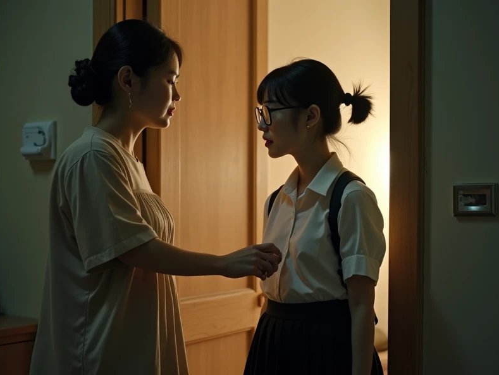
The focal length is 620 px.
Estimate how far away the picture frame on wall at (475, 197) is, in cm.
146.9
